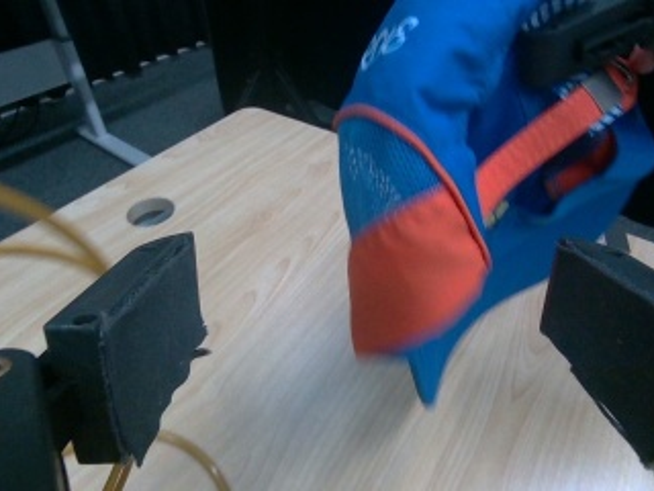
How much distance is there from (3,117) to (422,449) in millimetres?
2243

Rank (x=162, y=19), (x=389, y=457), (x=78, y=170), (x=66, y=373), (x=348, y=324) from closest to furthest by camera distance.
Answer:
(x=66, y=373), (x=389, y=457), (x=348, y=324), (x=78, y=170), (x=162, y=19)

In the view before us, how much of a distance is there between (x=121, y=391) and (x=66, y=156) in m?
1.923

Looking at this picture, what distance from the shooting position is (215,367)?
337 millimetres

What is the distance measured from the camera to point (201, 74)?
223.2cm

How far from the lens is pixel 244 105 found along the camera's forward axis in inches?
61.76

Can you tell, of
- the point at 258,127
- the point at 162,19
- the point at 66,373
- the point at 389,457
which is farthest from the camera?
the point at 162,19

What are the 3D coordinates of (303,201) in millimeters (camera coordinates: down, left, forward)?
(-48, 25, 488)

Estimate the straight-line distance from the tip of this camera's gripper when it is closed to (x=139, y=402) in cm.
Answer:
6.1

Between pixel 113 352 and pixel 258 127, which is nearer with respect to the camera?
pixel 113 352

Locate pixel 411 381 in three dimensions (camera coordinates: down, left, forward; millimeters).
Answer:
(100, -63, 326)

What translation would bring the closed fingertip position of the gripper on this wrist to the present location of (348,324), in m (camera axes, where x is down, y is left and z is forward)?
(0.057, -0.007, 0.252)

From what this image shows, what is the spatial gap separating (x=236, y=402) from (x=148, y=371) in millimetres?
259

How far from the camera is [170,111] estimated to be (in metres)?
1.932

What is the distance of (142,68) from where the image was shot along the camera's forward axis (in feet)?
7.428

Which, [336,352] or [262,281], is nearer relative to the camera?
[336,352]

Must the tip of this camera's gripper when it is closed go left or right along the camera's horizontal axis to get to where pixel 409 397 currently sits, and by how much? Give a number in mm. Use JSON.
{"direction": "right", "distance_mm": 49}

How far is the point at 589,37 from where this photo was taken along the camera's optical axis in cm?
15.9

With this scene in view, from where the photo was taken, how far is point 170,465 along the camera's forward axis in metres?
0.283

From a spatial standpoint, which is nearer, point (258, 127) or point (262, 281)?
point (262, 281)

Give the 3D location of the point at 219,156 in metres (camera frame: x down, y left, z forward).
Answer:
(-0.111, 0.134, 0.556)

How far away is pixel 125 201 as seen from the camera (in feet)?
1.604

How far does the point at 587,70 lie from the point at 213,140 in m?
0.493

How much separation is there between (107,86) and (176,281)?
7.914ft

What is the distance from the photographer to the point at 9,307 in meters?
0.380

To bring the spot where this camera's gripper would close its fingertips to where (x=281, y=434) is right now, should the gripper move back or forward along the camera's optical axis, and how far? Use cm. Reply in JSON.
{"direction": "forward", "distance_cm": 18.4}

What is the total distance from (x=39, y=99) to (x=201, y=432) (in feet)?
7.090
